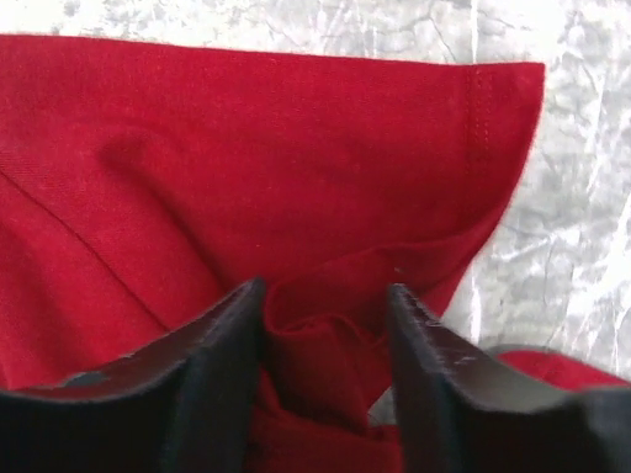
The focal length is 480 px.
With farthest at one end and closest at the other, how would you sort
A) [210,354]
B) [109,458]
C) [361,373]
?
[361,373], [210,354], [109,458]

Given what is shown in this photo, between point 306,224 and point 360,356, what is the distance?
0.157 feet

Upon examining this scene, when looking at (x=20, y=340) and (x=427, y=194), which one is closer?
(x=20, y=340)

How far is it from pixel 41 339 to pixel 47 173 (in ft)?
0.16

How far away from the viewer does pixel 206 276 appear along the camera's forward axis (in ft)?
0.50

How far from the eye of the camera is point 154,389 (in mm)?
68

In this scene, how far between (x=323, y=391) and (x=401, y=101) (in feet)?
0.32

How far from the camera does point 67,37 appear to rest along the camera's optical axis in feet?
0.47

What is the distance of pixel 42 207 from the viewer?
14.3cm

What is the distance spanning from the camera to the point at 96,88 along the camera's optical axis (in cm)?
14.3

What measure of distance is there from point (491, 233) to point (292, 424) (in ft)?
0.31

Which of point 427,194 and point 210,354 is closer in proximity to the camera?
point 210,354

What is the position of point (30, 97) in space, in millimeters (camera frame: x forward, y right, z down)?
(140, -81, -39)

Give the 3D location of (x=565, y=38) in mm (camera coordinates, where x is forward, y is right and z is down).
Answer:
(169, 91, -72)

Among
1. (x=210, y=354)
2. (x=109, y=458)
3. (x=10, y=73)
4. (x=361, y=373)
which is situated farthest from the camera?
(x=361, y=373)

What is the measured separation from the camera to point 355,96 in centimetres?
15.4

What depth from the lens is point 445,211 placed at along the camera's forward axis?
16.4 cm

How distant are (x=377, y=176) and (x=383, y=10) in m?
0.06

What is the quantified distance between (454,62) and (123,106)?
10.8 cm

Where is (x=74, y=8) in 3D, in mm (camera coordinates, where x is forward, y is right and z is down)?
(144, -70, -67)

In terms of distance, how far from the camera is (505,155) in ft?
0.54

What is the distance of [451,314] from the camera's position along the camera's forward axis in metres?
0.17

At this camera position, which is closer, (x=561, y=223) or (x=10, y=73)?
(x=10, y=73)
